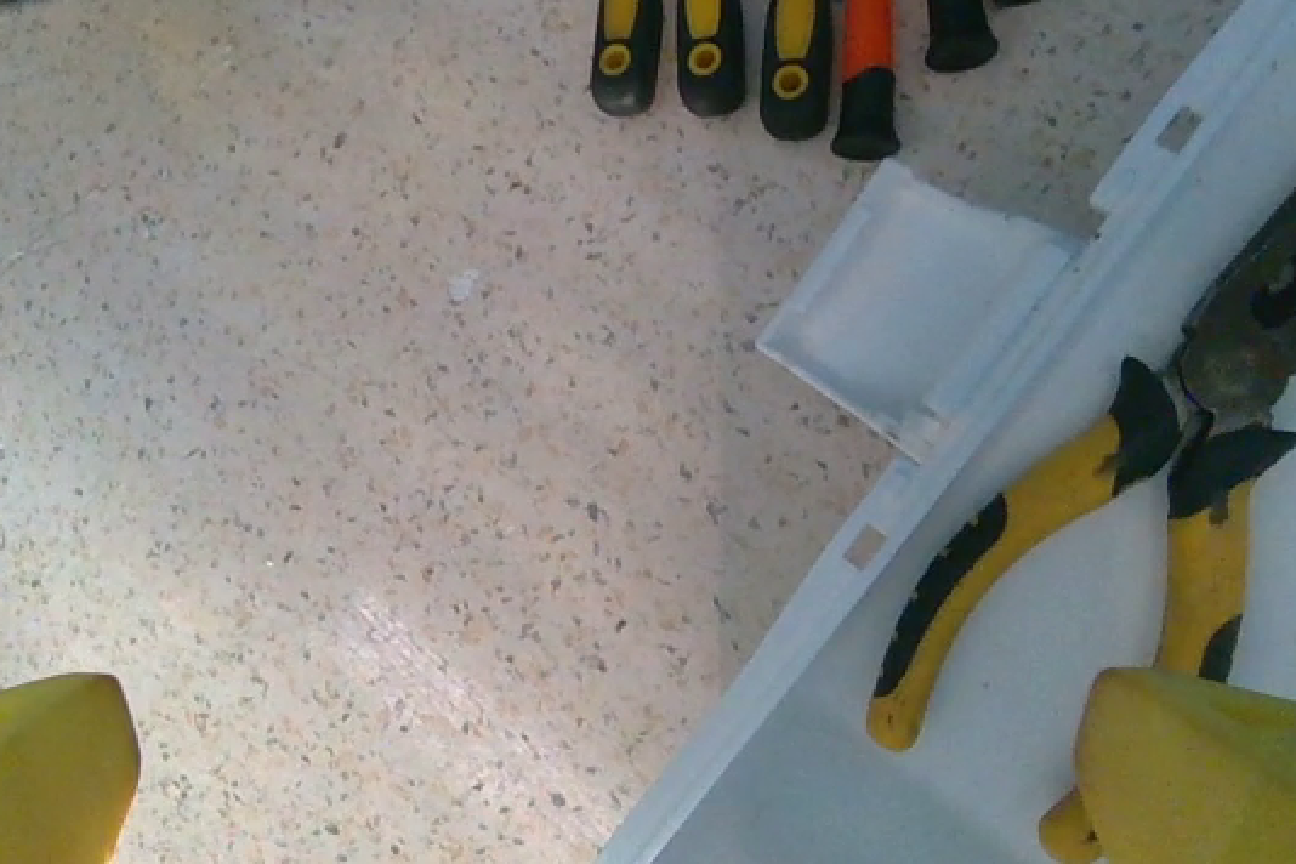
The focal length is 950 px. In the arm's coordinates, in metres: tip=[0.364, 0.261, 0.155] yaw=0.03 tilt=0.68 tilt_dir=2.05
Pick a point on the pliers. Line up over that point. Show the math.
Pliers: pixel (1202, 408)
Going straight down, the gripper lands at: (801, 592)
Gap right in the picture ≈ 0.083 m
Gap up in the picture ≈ 0.039 m
Picture right, in the arm's axes = (cos(yaw), sin(yaw)) = (cos(0.03), sin(0.03)) = (1.000, 0.030)
Picture up, in the arm's axes = (-sin(yaw), cos(yaw)) = (-0.030, 1.000)
Move = gap right × picture right + gap up × picture up = 0.083 × (1.000, 0.030) + 0.039 × (-0.030, 1.000) = (0.082, 0.041) m
New position = tip + move = (0.364, 0.261) + (0.082, 0.041) = (0.446, 0.302) m
Length of the move = √(0.082² + 0.041²) = 0.092 m
Lined up already (within 0.02 m)? 0.092 ≥ 0.02, so no
